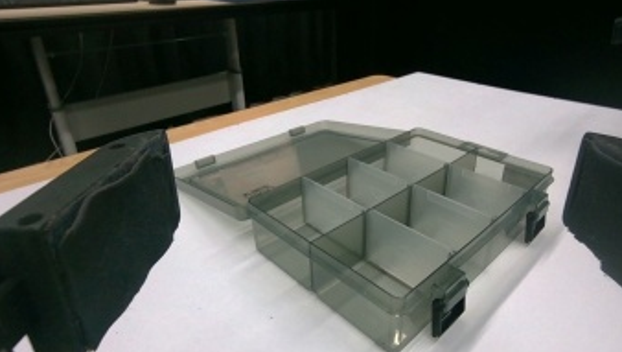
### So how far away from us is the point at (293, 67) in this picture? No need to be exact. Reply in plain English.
The distance from the camera to the point at (293, 67) is 124 inches.

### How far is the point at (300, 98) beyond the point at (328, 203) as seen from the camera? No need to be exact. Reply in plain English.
The offset in depth of the point at (300, 98) relative to the point at (328, 203) is 15 inches.

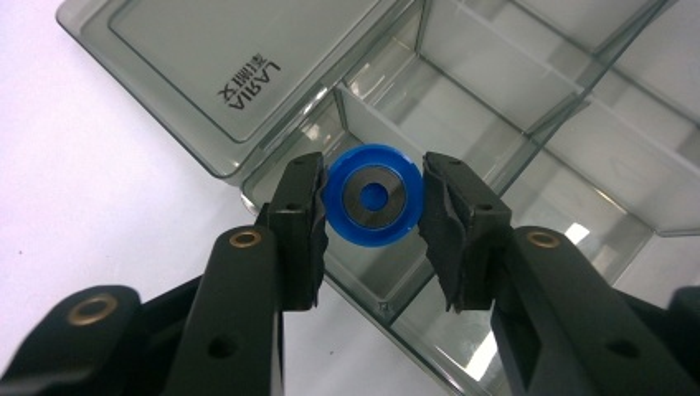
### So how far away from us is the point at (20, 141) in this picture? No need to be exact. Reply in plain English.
The distance from the camera to the point at (20, 141) is 7 inches.

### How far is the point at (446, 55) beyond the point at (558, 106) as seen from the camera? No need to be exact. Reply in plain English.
The offset in depth of the point at (446, 55) relative to the point at (558, 106) is 1 inch.

